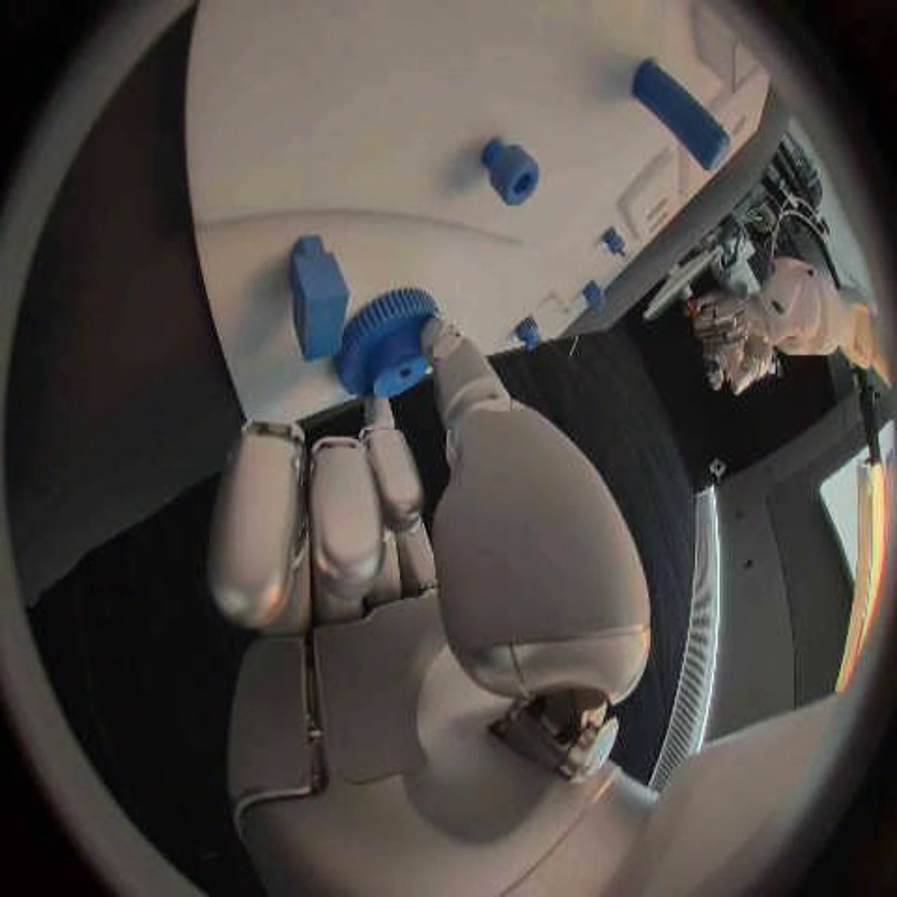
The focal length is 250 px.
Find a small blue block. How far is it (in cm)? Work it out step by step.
Location: (316, 294)
Edges: (315, 237), (325, 358)
Size in the image = √((325 - 315)² + (358 - 237)²) = 121 px
True size ≈ 3.2 cm
Depth = focal length × true size / size in the image = 250 × 3.2 / 121 = 6.6 cm
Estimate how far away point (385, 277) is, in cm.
9.7
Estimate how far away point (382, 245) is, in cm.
8.2
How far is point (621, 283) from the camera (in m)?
0.300
